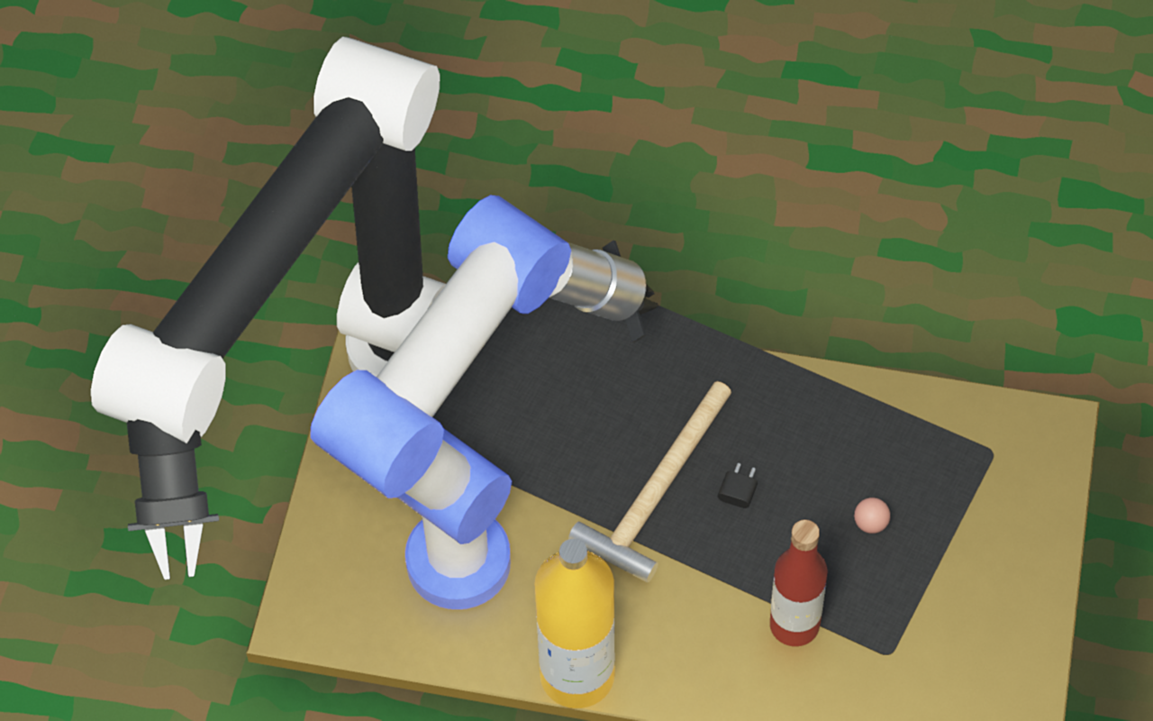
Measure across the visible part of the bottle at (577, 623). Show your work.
Physical span ≈ 8.6 cm
Edges: (537, 623), (613, 623)
Span in pixels = 613 − 537 = 76 px
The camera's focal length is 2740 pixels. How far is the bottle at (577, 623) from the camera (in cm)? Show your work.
Depth = focal length × physical span / span in pixels = 2740 × 8.6 / 76 = 310.1 cm
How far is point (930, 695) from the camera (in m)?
3.219
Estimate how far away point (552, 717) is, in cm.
406.2
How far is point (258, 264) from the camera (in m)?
2.952
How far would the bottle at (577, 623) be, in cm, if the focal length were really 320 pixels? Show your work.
Depth = focal length × physical span / span in pixels = 320 × 8.6 / 76 = 36.2 cm
